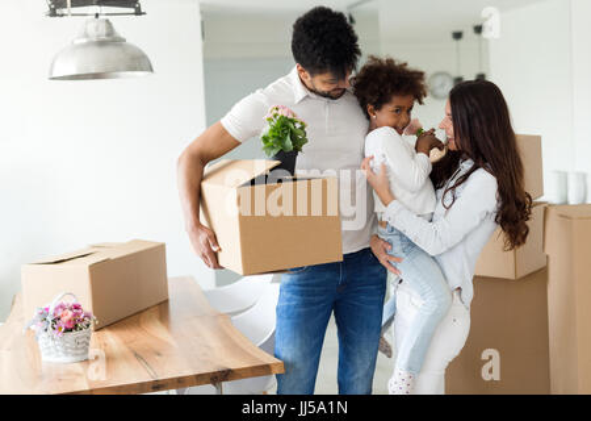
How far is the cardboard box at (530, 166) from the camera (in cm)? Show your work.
Edge pixels: (529, 134), (534, 200)
True span ≈ 24.1 cm
Span in the image = sqrt((534 - 529)^2 + (200 - 134)^2) = 66 px
Focal length ≈ 670 px
Distance from the camera = focal length * true span / span in the image = 670 * 24.1 / 66 = 244.7 cm
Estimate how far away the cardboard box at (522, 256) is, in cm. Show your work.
Edge pixels: (537, 203), (537, 271)
True span ≈ 24.3 cm
Span in the image = 271 - 203 = 68 px
Distance from the camera = focal length * true span / span in the image = 670 * 24.3 / 68 = 239.4 cm
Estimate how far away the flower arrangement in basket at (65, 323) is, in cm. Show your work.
Edge pixels: (61, 293), (61, 362)
True span ≈ 20.0 cm
Span in the image = 362 - 293 = 69 px
Distance from the camera = focal length * true span / span in the image = 670 * 20.0 / 69 = 194.2 cm
